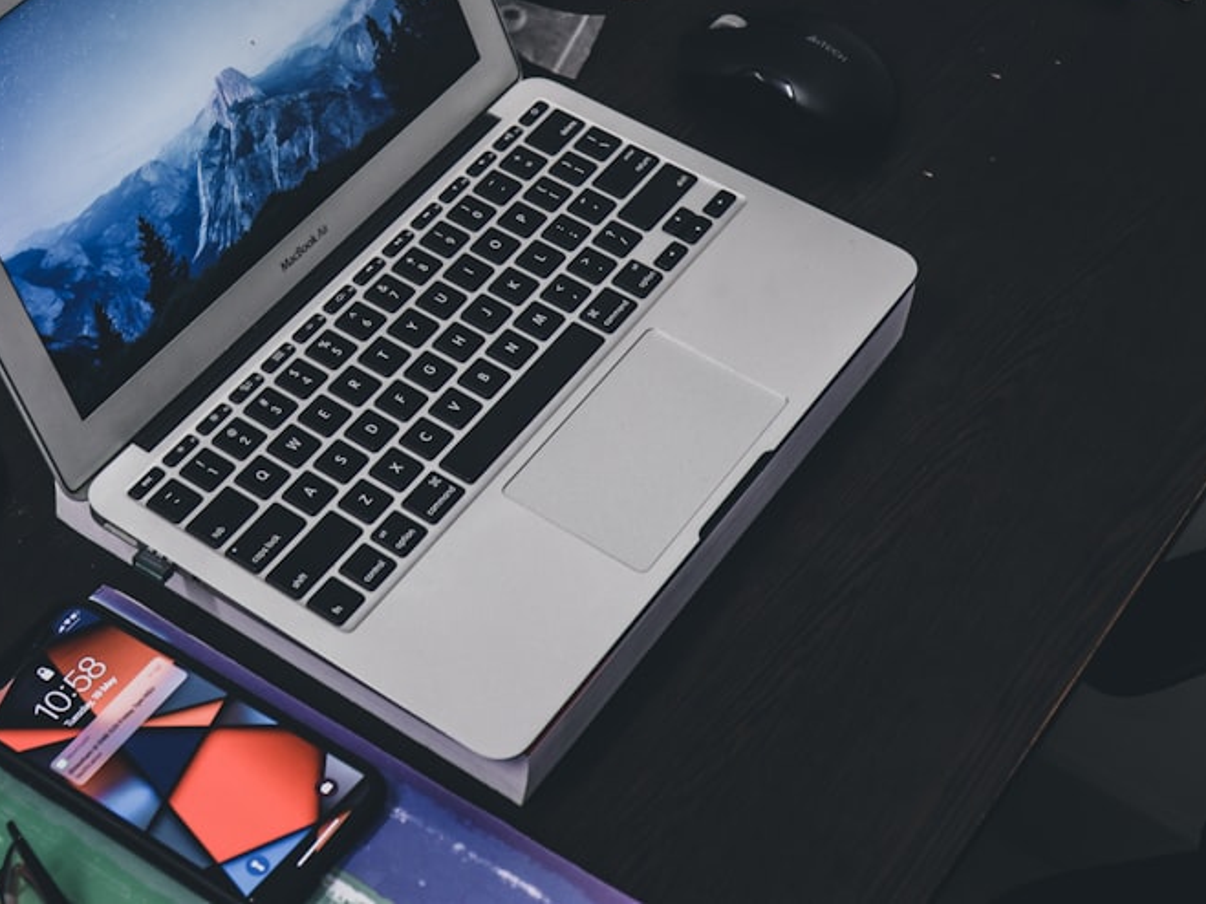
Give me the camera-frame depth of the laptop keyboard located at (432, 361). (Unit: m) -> about 0.987 m
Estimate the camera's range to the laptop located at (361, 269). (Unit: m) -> about 1.013 m
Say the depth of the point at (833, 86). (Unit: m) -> about 1.080 m
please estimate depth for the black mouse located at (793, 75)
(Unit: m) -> about 1.080 m
